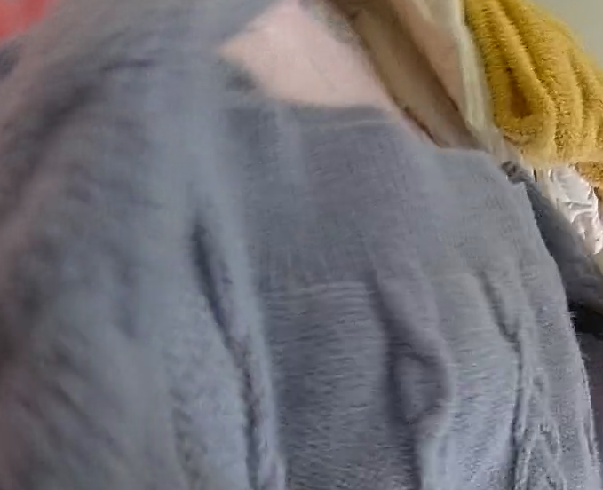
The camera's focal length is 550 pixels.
<question>How far does the camera sit from the spot at (329,73) in mm? A rough figure will do. Return JSON.</question>
<answer>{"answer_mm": 347}</answer>
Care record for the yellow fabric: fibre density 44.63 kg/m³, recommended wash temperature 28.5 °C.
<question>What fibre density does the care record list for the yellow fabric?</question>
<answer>44.63 kg/m³</answer>
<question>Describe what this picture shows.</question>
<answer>A close-up of a grayish-blue cable-knit garment, with a fuzzy mustard-yellow fabric and some pale material behind it at the upper right.</answer>
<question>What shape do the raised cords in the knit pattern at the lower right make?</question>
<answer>Twisted, rope-like cables</answer>
<question>Is the spot at (586,344) more distant from the camera than 200 mm? Return JSON.</question>
<answer>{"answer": true}</answer>
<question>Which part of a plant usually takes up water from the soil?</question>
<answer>The roots</answer>
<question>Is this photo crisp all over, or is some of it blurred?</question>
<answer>Some of it is blurred, especially toward the left side.</answer>
